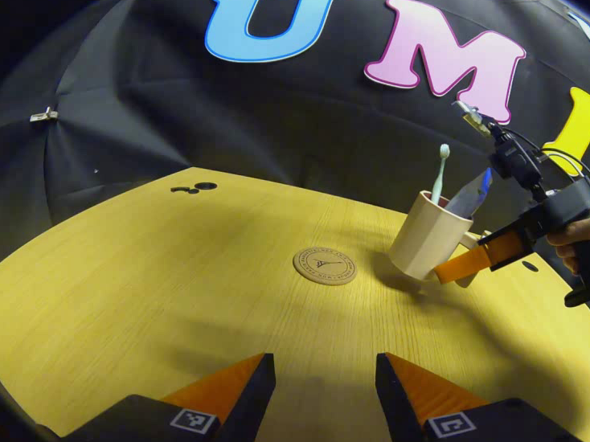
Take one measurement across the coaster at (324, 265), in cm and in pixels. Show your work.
Physical size ≈ 9.0 cm
Edges: (294, 266), (356, 266)
Size in pixels = 356 - 294 = 62 px
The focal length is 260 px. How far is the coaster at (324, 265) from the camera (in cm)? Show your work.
Distance from the camera = focal length × physical size / size in pixels = 260 × 9.0 / 62 = 37.7 cm
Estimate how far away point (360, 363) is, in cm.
21.7
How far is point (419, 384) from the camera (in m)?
0.106
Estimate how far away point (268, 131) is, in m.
0.547
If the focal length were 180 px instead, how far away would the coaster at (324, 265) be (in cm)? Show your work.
Distance from the camera = focal length × physical size / size in pixels = 180 × 9.0 / 62 = 26.1 cm
